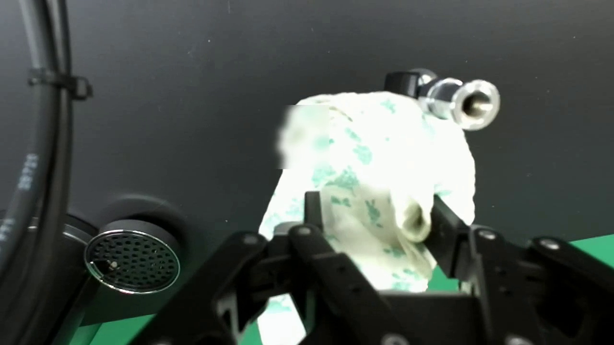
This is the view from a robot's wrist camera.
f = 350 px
**the depth at the surface at [82, 271]? Reply in plain English.**
The surface at [82, 271] sits 34.7 centimeters from the camera.

**Say the depth of the surface at [372, 155]. Reply in plain English.**
The camera sees the surface at [372, 155] at a depth of 15.5 centimeters.

**What's the depth to the surface at [553, 143]? Reply in plain English.**
The camera depth at the surface at [553, 143] is 34.8 centimeters.

**The surface at [377, 46] to the surface at [354, 155], how far? Reply in plain English.**
A straight line from the surface at [377, 46] to the surface at [354, 155] would be 16.5 centimeters long.

**From the camera, how far is the surface at [354, 155]? Reply in plain English.**
Judging by eye, the surface at [354, 155] is 15.7 centimeters from the camera.

